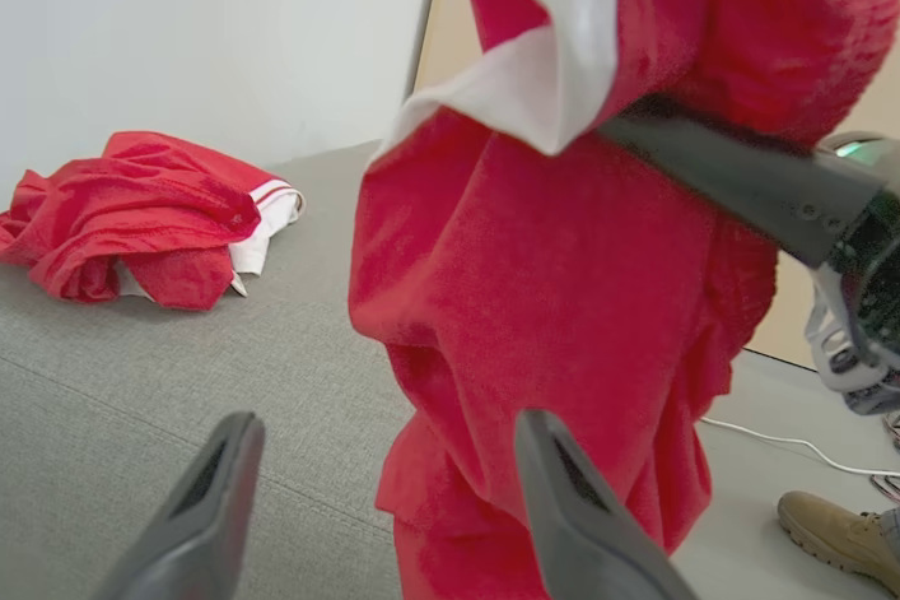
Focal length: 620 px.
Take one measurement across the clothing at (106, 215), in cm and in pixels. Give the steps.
True span ≈ 19.8 cm
Edge pixels: (9, 209), (279, 228)
Span in pixels = √((279 − 9)² + (228 − 209)²) = 271 px
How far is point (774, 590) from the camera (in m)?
0.832
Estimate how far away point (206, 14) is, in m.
0.813
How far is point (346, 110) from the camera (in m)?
1.313
